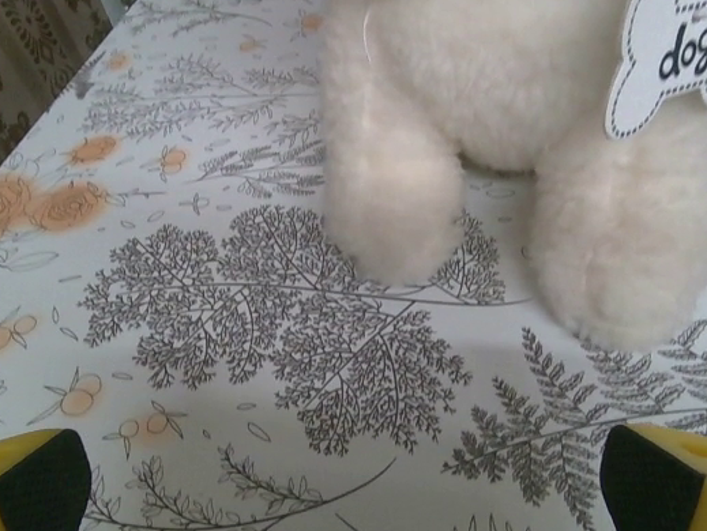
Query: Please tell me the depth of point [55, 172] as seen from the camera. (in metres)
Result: 0.248
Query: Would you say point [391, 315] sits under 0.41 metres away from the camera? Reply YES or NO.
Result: YES
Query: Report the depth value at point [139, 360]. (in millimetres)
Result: 180
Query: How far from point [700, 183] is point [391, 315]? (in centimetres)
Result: 9.8
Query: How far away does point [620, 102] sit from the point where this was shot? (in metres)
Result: 0.117
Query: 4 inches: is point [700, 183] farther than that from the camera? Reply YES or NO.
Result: YES
